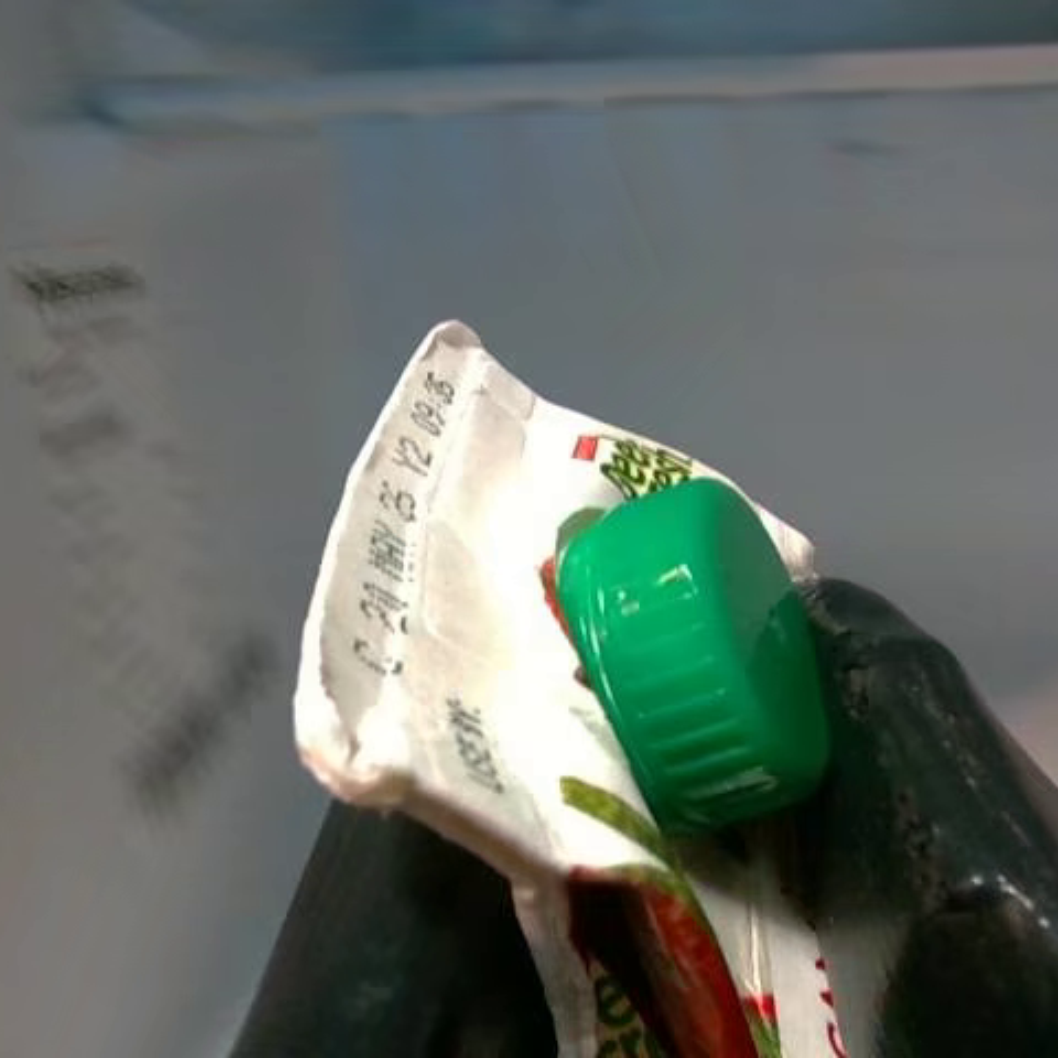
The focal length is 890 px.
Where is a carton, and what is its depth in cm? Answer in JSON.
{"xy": [494, 664], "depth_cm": 6.6}
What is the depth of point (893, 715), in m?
0.06
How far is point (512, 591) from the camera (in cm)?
7.5
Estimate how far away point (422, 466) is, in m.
0.08
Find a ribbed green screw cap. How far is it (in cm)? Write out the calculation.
Pixel: (691, 649)
Edge pixels: (642, 499), (759, 813)
Apparent span = sqrt((759 - 642)^2 + (813 - 499)^2) = 335 px
Real span: about 2.7 cm
Depth = focal length * real span / apparent span = 890 * 2.7 / 335 = 7.2 cm
